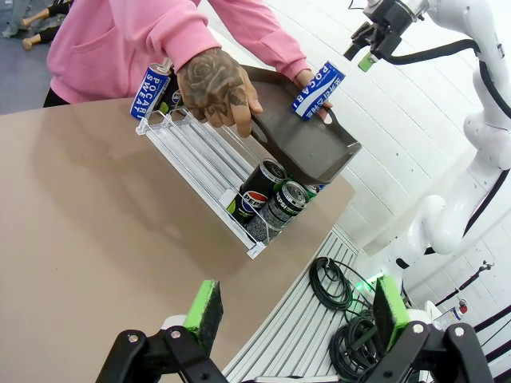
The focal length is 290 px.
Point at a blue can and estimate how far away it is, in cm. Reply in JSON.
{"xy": [314, 95], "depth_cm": 57.5}
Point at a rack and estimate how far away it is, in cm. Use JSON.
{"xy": [210, 163], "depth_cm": 66.2}
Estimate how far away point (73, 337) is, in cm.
27.4
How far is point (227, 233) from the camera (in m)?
0.554
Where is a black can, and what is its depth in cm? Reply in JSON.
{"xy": [268, 175], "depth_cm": 49.9}
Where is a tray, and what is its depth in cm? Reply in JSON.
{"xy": [313, 148], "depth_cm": 54.1}
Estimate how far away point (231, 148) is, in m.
0.759
